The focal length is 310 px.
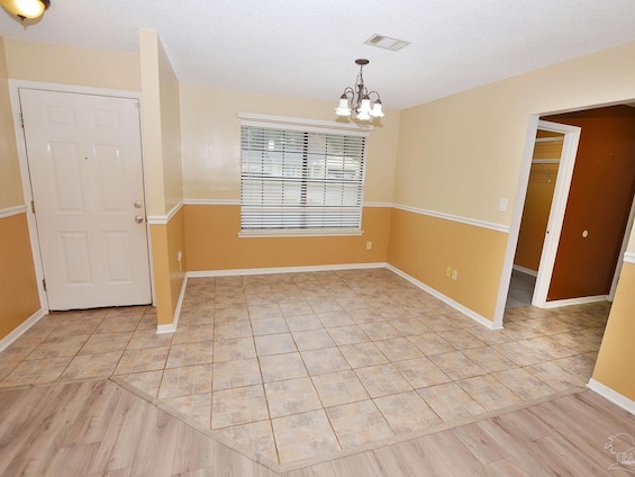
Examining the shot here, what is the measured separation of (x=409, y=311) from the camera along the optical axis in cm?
343

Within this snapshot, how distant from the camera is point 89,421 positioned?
179cm

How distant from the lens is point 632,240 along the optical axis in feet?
6.78

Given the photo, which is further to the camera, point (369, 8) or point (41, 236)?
point (41, 236)

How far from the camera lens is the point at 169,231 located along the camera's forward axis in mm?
2758

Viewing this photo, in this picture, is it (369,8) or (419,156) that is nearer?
(369,8)

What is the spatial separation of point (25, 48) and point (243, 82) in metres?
1.85

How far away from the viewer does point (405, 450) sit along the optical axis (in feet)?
5.55

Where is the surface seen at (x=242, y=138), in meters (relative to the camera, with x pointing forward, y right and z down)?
(3.99, -0.97, -1.29)

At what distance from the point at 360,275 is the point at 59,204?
11.7 feet

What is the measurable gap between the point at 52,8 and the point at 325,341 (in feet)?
10.2

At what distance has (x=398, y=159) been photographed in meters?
4.64

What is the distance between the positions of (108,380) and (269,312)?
1488 mm

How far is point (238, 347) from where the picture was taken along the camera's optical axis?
2603 millimetres

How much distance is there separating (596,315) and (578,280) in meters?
0.43

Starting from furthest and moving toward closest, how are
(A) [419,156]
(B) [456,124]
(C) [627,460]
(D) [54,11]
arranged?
(A) [419,156] > (B) [456,124] > (D) [54,11] > (C) [627,460]

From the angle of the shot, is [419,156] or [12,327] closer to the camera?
[12,327]

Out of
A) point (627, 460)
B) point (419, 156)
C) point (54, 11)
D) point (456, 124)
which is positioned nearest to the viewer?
point (627, 460)

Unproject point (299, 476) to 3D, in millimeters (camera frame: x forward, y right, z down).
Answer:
(1510, -87, 1164)

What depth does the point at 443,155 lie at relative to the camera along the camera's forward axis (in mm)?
3730

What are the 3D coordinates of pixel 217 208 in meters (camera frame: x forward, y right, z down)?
(4.08, -1.32, -0.40)

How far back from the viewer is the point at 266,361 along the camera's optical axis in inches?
95.5

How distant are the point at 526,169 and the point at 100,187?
3942 millimetres
